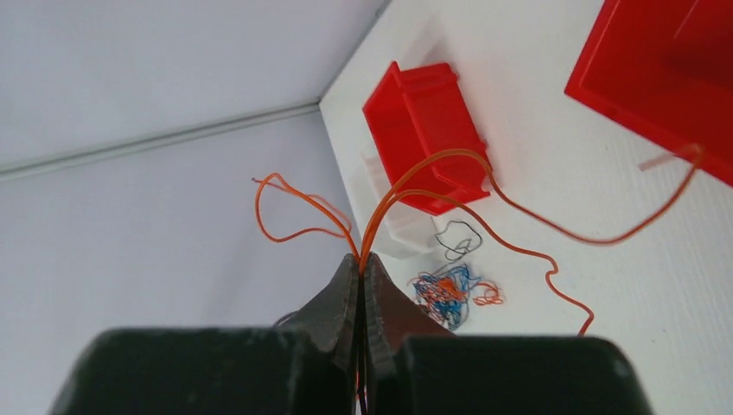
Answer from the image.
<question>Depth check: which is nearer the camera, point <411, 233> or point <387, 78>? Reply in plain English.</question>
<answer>Closer: point <387, 78></answer>
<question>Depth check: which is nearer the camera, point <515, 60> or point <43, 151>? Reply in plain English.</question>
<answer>Closer: point <515, 60></answer>
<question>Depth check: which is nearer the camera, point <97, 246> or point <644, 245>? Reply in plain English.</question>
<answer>Closer: point <644, 245></answer>
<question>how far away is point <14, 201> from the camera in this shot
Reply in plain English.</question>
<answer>Around 76.4 centimeters.</answer>
